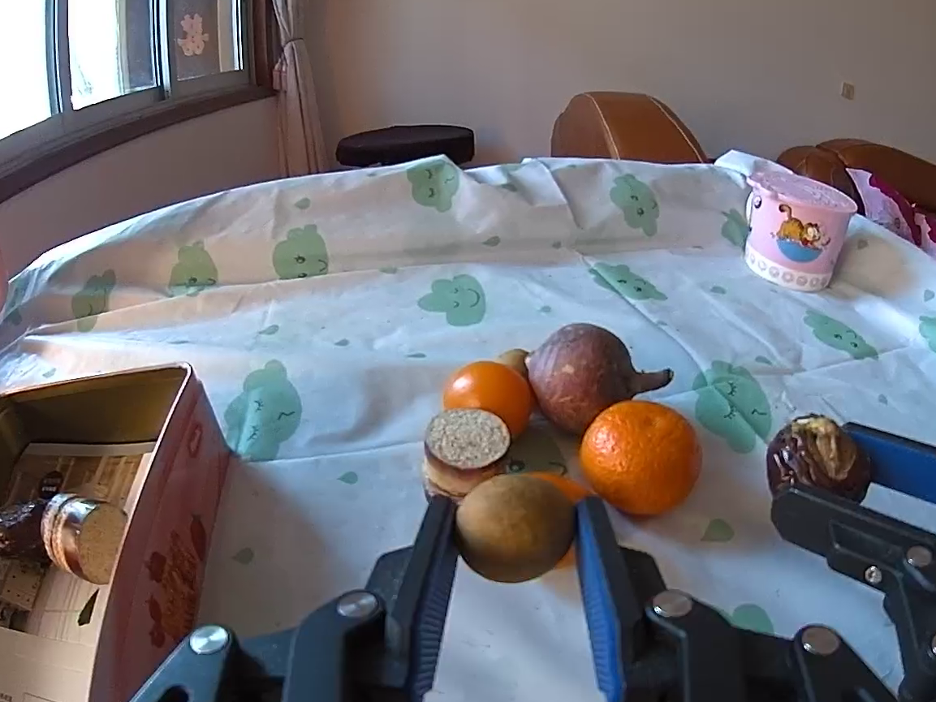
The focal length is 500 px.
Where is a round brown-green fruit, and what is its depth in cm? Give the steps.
Location: (513, 524)
Edges: (457, 528), (573, 528)
Span in pixels = 573 - 457 = 116 px
True span: about 2.6 cm
Distance = focal length * true span / span in pixels = 500 * 2.6 / 116 = 11.2 cm
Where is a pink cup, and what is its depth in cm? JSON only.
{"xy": [797, 217], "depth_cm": 33.9}
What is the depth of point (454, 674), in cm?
13.4
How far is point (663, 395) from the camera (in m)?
0.247
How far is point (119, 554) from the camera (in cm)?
10.4
